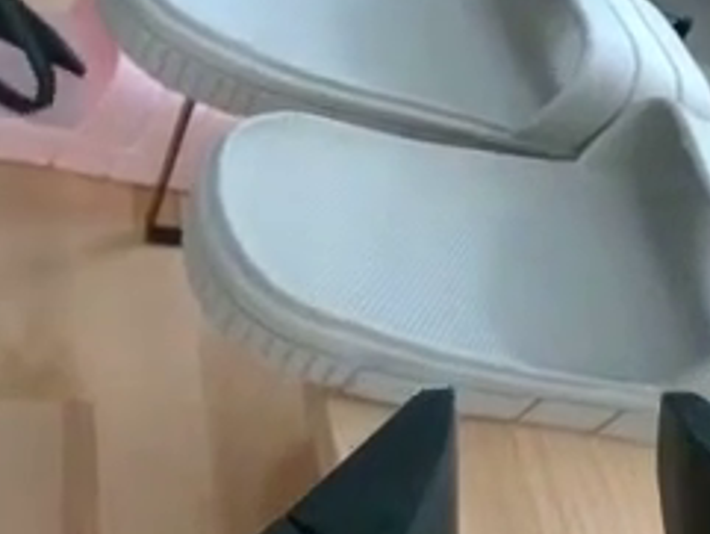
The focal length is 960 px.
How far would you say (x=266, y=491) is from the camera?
39.2cm

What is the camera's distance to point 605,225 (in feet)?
0.916

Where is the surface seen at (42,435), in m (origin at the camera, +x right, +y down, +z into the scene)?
(-0.114, 0.063, 0.378)

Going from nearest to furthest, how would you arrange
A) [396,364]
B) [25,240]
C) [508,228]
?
[396,364] → [508,228] → [25,240]

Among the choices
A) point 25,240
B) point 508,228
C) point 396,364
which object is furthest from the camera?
point 25,240

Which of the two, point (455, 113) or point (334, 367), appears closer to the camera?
point (334, 367)

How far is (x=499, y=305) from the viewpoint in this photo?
0.824 ft

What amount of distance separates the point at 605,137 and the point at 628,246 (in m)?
0.048

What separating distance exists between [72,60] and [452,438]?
1.225 ft

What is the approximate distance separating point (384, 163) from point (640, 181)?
0.261ft

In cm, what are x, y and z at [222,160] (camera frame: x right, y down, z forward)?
(-3.2, -2.6, 24.6)

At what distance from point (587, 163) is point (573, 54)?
0.040m

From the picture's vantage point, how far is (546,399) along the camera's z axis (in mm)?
247

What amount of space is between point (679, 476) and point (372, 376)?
0.143m

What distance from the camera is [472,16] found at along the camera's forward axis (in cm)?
34.5

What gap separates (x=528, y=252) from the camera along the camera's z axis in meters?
0.267

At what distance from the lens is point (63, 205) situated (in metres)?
0.458

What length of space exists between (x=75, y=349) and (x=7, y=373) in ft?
0.091

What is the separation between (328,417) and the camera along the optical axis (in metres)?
0.241

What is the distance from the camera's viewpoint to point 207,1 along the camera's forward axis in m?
0.289

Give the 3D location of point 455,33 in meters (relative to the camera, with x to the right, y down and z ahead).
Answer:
(0.036, -0.081, 0.335)

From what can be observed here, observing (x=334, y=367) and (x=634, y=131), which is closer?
(x=334, y=367)
